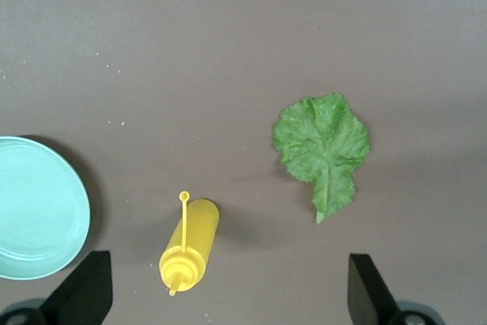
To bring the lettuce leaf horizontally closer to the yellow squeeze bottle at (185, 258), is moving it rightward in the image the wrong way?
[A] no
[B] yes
[B] yes
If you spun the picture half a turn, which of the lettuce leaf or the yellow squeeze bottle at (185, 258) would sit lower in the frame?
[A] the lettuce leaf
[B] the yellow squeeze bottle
[A] the lettuce leaf
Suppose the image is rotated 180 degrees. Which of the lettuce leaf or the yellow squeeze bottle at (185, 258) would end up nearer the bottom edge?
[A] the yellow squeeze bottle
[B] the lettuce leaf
[B] the lettuce leaf
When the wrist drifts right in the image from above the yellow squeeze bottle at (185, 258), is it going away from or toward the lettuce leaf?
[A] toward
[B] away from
[A] toward
